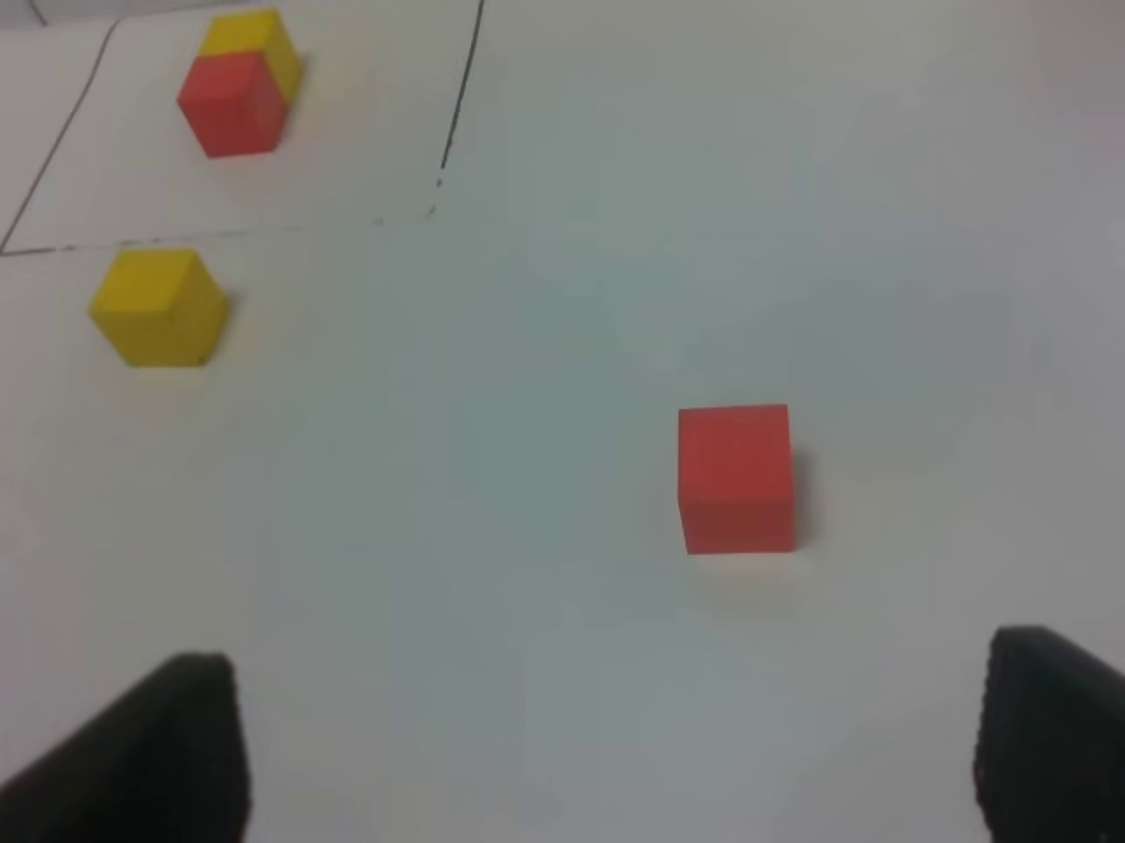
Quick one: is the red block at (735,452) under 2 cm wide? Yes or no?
No.

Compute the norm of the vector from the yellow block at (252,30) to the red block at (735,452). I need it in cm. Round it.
39 cm.

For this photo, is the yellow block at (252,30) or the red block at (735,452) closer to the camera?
The red block.

